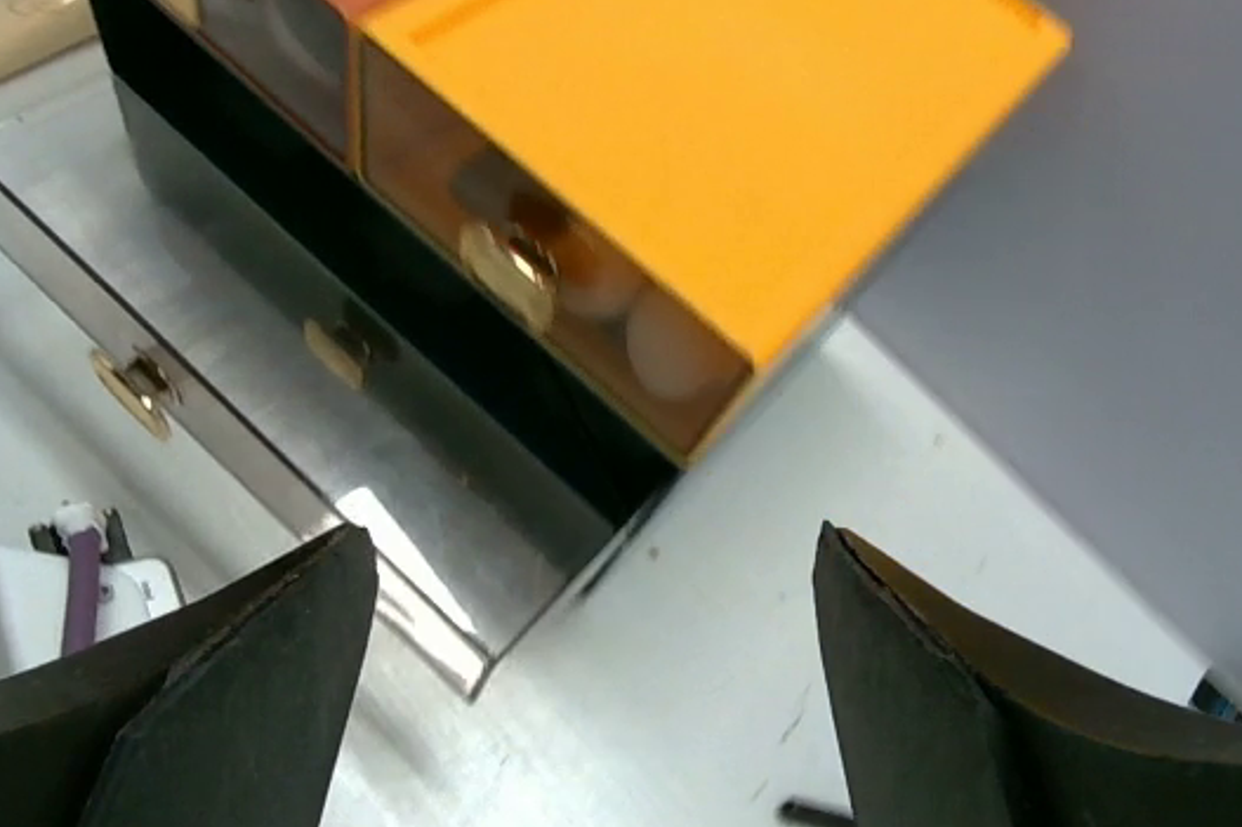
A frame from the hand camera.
the gold knob seen at (507, 262) measured length (centimeters): 4.0
the gold handle seen at (142, 387) depth estimate (centimeters): 32.2
